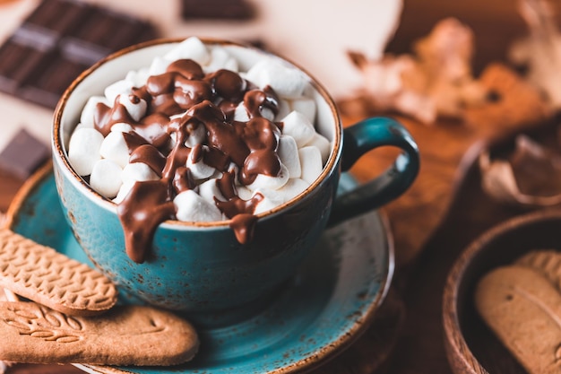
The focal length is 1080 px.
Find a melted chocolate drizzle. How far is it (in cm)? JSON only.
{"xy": [173, 156], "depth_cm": 35.4}
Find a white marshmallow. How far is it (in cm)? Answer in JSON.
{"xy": [278, 77], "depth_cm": 38.5}
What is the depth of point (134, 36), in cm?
53.6
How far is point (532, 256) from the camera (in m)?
0.43
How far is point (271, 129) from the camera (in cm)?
36.4
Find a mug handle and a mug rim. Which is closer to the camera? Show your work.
Mug handle: pixel (384, 181), depth ≈ 41.3 cm
Mug rim: pixel (194, 224), depth ≈ 34.1 cm
Depths: 34.1 < 41.3
Closer: mug rim
